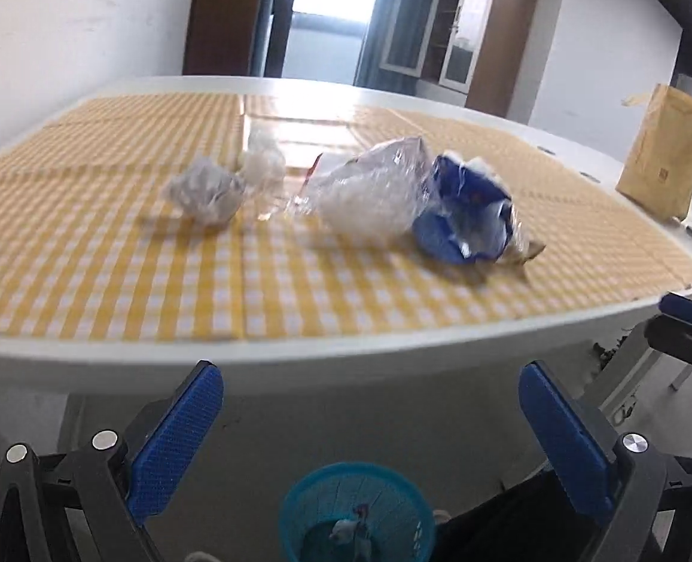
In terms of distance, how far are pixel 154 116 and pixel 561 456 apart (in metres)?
0.70

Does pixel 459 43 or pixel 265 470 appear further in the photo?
pixel 459 43

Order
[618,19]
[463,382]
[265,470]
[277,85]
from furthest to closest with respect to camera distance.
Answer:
[618,19], [463,382], [277,85], [265,470]

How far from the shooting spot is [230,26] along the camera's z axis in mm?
1886

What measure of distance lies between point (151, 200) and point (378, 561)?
32.64 inches

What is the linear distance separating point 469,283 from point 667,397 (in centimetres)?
169.6

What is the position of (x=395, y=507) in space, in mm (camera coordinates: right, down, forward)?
(91, 454, 634)

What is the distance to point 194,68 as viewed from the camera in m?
2.01

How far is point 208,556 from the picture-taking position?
571 millimetres

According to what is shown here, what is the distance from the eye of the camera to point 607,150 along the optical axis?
254.3 cm

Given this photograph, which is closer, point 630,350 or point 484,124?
point 630,350

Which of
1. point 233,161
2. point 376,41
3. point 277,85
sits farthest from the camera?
point 376,41

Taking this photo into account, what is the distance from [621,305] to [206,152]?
1.671ft

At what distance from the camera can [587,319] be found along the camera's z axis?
0.887 feet

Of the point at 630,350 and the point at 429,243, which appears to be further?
the point at 630,350

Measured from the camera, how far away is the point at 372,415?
1007 millimetres

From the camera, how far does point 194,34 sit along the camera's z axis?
1.86 metres

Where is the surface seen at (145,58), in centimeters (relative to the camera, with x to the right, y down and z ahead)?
(-89.2, -94.5, 121.3)

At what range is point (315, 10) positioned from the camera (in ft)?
9.63

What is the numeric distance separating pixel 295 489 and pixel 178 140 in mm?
593

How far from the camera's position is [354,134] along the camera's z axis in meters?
0.60

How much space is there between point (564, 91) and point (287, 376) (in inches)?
117.40

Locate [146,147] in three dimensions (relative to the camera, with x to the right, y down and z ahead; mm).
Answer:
(-270, -174, 418)
